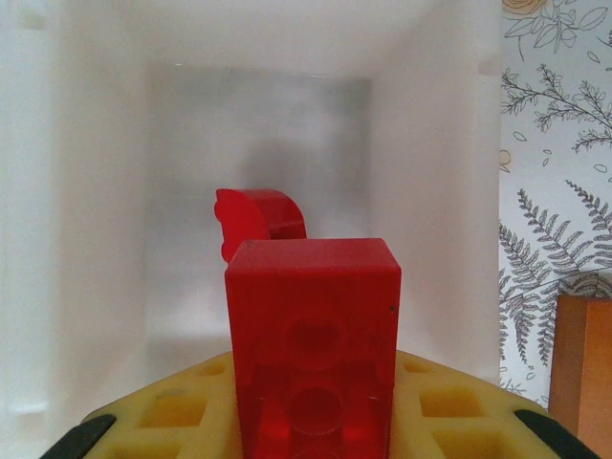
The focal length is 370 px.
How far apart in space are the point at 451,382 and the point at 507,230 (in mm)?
142

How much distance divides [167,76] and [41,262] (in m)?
0.100

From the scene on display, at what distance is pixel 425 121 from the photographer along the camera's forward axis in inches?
4.83

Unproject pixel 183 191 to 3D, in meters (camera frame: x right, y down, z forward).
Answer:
(-0.054, -0.016, 0.159)

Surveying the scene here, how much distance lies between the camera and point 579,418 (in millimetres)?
178

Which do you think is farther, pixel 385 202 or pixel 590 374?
pixel 590 374

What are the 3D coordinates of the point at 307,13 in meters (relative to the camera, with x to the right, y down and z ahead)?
(0.000, -0.068, 0.118)

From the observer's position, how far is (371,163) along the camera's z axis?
17.2 centimetres

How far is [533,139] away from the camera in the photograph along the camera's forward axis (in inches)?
7.58

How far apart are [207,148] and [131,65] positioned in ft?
0.141

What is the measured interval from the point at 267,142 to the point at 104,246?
0.082 metres

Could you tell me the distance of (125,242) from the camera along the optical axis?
0.129 meters

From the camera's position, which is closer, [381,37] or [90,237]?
[90,237]

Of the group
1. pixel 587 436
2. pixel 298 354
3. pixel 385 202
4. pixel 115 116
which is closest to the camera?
pixel 298 354

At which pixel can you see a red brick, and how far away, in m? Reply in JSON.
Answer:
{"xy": [313, 344], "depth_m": 0.065}

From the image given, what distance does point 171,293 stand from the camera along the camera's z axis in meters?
0.158

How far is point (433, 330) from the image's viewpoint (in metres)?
0.117

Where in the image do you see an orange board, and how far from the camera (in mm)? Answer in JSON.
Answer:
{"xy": [584, 353], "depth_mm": 178}

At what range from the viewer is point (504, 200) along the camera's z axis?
190 mm
